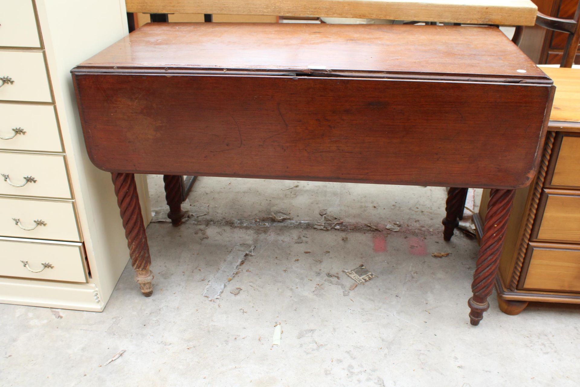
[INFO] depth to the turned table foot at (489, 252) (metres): 1.72
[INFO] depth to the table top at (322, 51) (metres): 1.71
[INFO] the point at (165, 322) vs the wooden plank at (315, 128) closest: wooden plank at (315, 128)
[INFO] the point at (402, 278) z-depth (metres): 2.01
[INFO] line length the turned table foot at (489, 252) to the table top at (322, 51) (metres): 0.65
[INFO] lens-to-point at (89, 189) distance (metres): 1.77
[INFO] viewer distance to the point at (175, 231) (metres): 2.24
